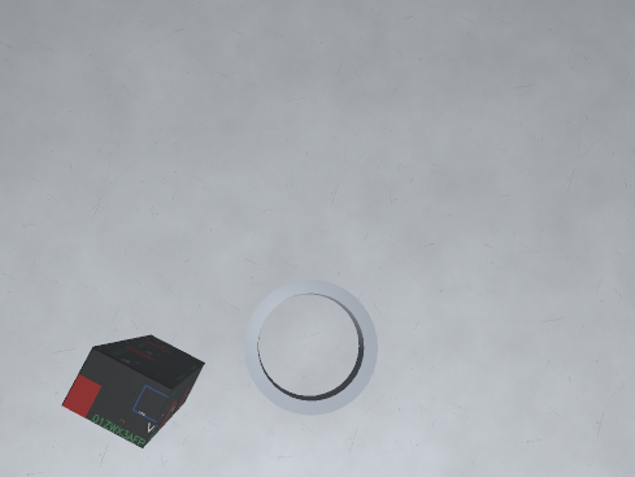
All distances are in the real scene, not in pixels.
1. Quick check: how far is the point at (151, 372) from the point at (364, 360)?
16.8 cm
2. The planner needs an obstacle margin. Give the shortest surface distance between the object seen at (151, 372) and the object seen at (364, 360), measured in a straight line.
3.1 cm
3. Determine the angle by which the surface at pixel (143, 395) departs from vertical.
90 degrees
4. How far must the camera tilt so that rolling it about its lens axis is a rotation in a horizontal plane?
9 degrees
